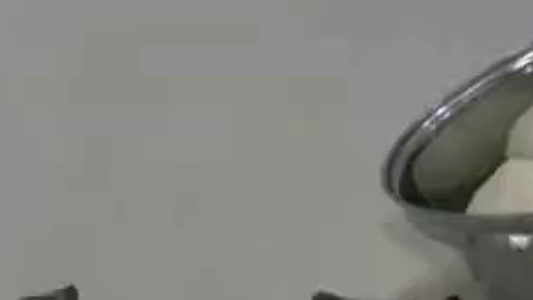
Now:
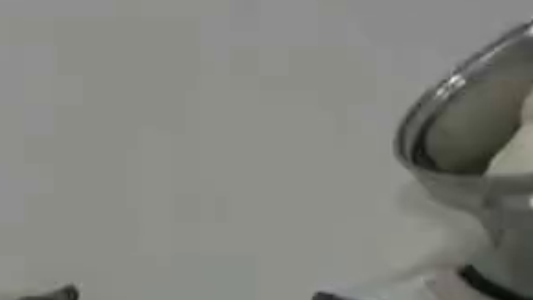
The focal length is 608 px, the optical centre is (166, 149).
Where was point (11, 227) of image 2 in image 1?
[10, 240]
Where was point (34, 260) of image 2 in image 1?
[32, 273]
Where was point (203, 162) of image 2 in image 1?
[199, 180]
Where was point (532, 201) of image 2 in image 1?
[511, 240]
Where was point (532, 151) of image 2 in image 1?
[512, 188]
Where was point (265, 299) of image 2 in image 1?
out of view
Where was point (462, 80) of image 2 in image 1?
[447, 112]
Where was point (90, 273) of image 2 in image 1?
[89, 281]
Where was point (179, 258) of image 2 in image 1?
[174, 273]
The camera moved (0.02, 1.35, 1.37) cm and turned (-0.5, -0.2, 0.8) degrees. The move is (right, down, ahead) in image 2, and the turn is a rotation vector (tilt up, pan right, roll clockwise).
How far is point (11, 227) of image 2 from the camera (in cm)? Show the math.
Match in image 1: (10, 240)
Lens distortion: small
With the camera's turn undone = (10, 240) rotated by (0.5, 0.2, -0.8) degrees = (14, 237)
Parallax in y = 237 - 227 = 10 px
Pixels from centre = 237 - 149 = 88 px
Depth = (focal length * move down - pixels from centre * move ahead) / parallax = (608 * 1.35 - 88 * 1.37) / 10 = (820.8 - 120.56) / 10 = 700.24 / 10 = 70.0 cm
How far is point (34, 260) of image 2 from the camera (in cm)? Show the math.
Match in image 1: (32, 273)
Lens distortion: small
With the camera's turn undone = (32, 273) rotated by (0.5, 0.2, -0.8) degrees = (36, 269)
Parallax in y = 269 - 260 = 9 px, too small to triangulate
Estimated depth ~ 71.8 cm
